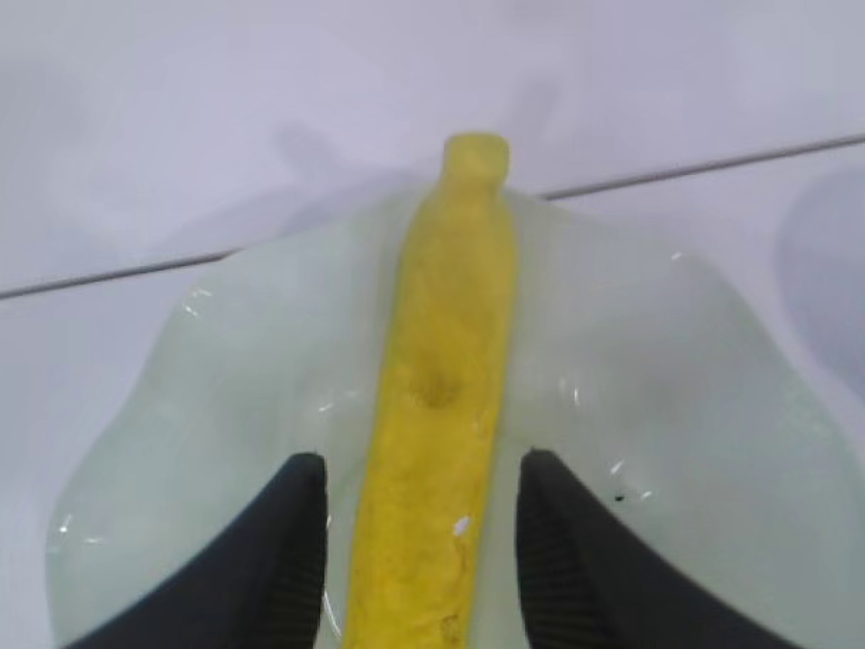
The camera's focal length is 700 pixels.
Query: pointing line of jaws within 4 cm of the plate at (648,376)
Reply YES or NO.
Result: NO
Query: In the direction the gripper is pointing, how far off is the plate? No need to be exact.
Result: 10 cm
